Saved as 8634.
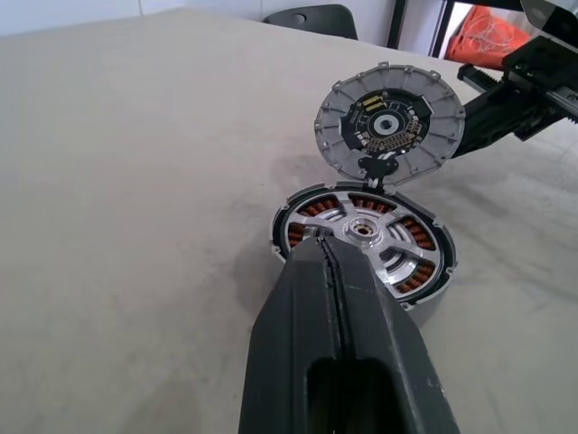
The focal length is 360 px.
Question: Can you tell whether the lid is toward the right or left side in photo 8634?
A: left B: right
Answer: B

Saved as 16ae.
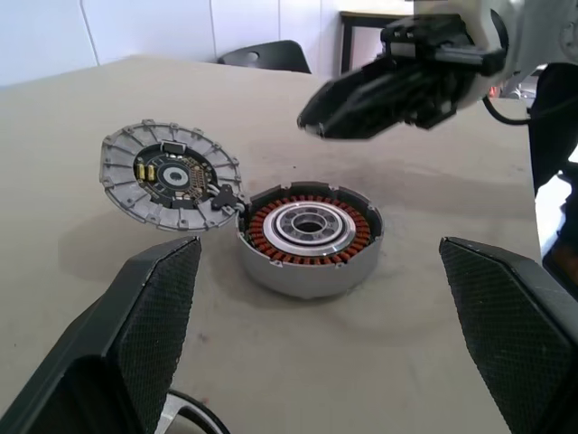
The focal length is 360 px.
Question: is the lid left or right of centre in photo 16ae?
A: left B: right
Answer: A

